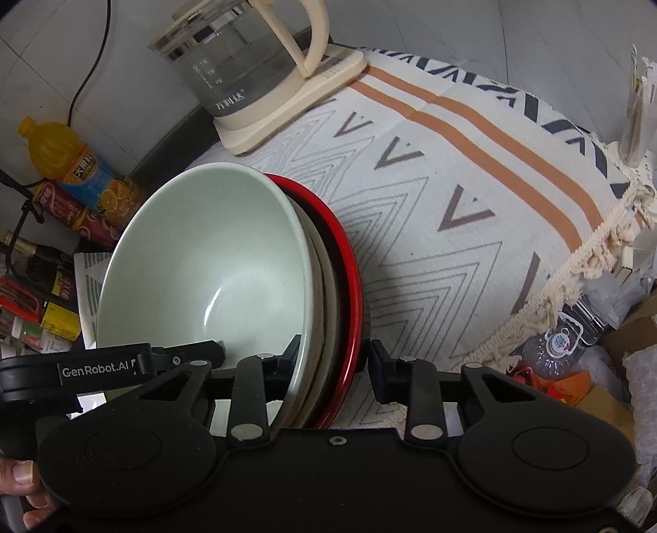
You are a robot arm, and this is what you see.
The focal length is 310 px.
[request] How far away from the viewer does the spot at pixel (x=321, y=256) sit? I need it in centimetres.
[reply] about 11.9 centimetres
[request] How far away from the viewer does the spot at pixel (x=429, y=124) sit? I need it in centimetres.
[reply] about 25.7 centimetres
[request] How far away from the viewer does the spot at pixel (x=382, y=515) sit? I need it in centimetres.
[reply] about 3.6 centimetres
